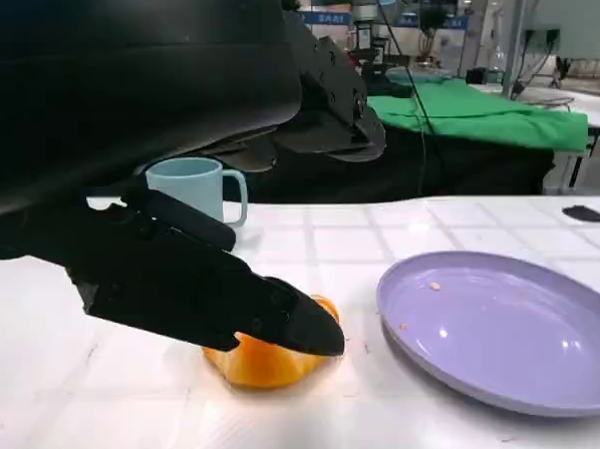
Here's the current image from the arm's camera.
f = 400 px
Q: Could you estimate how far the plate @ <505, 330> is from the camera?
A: I'd say 32.5 cm.
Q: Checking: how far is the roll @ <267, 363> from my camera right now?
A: The camera is 26.1 cm from the roll @ <267, 363>.
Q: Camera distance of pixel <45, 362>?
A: The depth is 29.4 cm.
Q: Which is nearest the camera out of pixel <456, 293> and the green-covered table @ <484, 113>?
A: Should be pixel <456, 293>.
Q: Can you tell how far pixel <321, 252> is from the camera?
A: Roughly 45.4 cm.
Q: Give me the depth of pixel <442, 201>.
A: About 60.6 cm from the camera.
